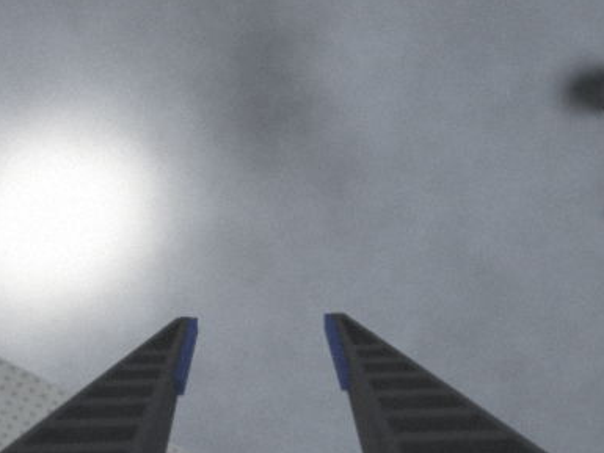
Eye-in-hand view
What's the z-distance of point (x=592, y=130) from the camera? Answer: Roughly 215 millimetres from the viewpoint.
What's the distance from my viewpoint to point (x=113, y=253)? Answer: Roughly 215 millimetres from the viewpoint.
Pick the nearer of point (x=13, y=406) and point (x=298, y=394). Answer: It's point (x=298, y=394).
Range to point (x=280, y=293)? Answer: It's 228 millimetres away.
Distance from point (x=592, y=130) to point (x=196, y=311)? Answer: Looks like 198 millimetres.
